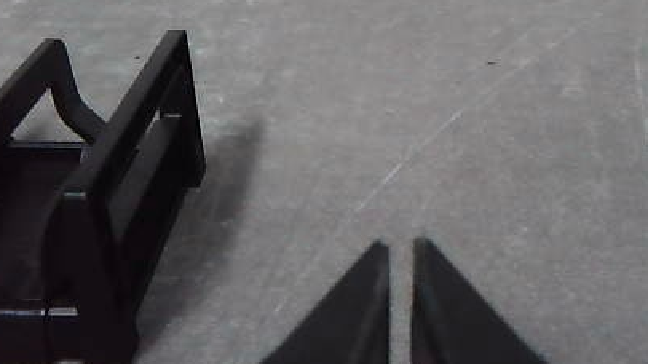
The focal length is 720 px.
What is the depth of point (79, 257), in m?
0.231
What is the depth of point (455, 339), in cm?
8.6
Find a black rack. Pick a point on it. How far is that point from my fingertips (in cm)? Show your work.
Where the fingertips would meet: at (404, 264), depth ~ 12.3 cm
Black rack: at (0, 238), depth ~ 30.2 cm
Ahead = object depth - fingertip depth = 30.2 - 12.3 = 17.9 cm
Right of the fingertips ~ -16.7 cm
Down from the fingertips ~ 3.2 cm
Distance = sqrt(ahead**2 + right**2 + down**2) = sqrt(17.9**2 + (-16.7)**2 + 3.2**2) = 24.7 cm
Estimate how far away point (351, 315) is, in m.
0.093
